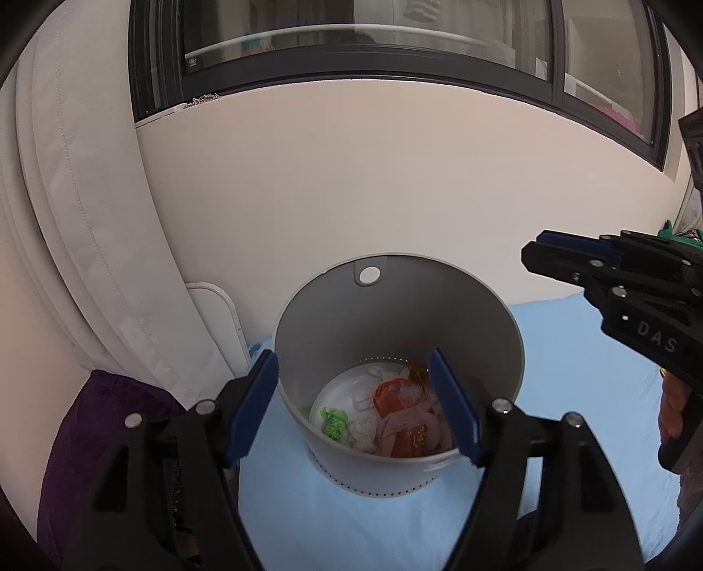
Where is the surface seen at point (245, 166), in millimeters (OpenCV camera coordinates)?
(-156, -174, 345)

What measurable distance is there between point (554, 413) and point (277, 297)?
0.602 metres

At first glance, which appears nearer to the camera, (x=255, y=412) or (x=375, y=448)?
(x=255, y=412)

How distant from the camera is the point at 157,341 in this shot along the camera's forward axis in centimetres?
31.4

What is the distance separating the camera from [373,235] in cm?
44.7

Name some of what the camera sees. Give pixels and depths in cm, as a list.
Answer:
- trash (406, 419): 33.6 cm
- grey bin (505, 352): 21.3 cm

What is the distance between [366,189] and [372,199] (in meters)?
0.020

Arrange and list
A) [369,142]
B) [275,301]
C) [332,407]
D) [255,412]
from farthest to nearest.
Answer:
[275,301], [332,407], [369,142], [255,412]

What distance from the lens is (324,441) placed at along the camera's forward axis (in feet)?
0.465

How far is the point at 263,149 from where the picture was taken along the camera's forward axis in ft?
1.096

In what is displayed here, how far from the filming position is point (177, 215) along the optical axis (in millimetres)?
372

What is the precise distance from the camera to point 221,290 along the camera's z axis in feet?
1.487

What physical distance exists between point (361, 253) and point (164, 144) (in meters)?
0.380

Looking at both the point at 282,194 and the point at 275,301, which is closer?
the point at 282,194

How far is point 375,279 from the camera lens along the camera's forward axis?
0.302 meters

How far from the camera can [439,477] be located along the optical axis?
1.094 ft

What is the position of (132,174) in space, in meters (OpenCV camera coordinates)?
(-0.263, -0.133, 0.221)

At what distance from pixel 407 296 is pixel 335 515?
34.3 cm
